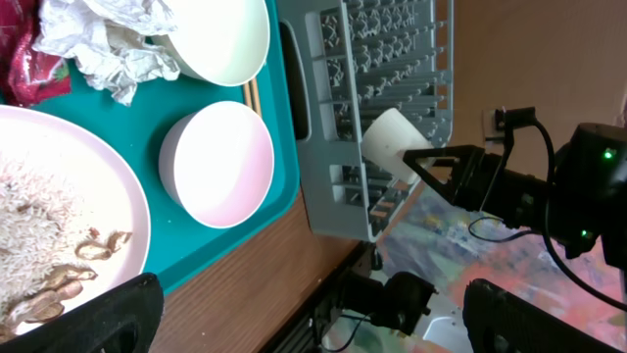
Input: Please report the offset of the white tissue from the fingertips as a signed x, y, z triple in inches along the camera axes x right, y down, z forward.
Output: -5.5, -5.1, 4.2
